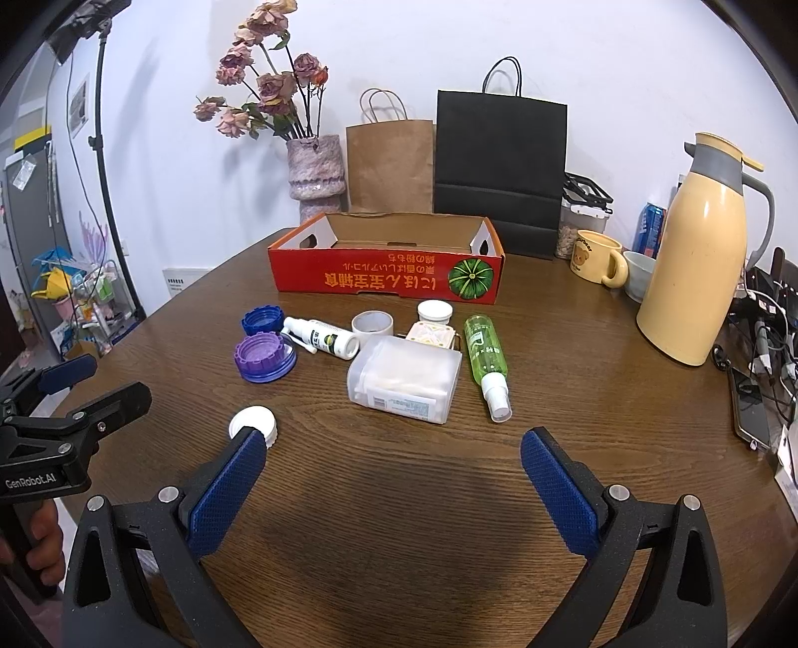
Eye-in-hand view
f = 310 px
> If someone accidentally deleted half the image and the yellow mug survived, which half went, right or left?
Left.
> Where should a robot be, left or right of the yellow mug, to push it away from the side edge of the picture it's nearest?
Right.
